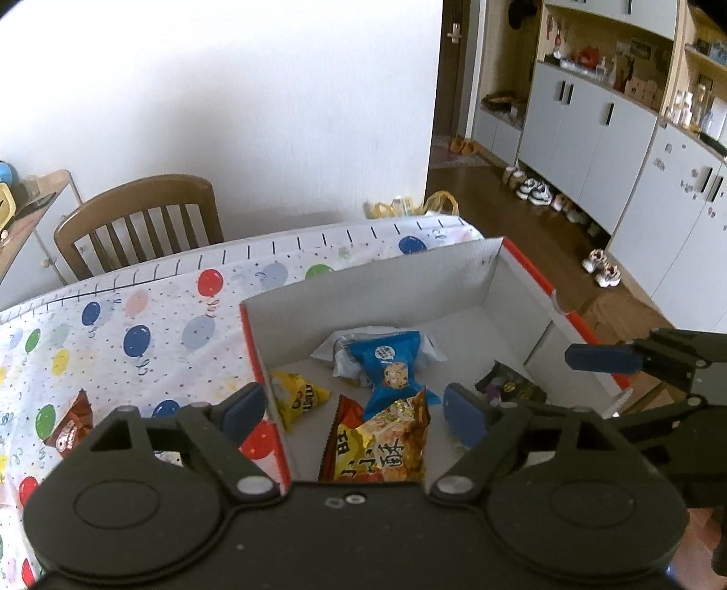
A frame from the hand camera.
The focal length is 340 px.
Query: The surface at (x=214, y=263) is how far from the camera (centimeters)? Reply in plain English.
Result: 44.7 cm, roughly.
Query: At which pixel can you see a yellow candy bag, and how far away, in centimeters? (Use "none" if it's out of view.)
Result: (x=296, y=400), 28.2 cm
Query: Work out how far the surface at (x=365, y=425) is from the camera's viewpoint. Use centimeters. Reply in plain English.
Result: I'd say 24.1 cm.
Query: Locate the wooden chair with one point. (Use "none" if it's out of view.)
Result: (x=143, y=194)
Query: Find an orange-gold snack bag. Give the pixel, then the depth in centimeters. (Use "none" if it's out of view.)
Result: (x=381, y=445), 22.8 cm
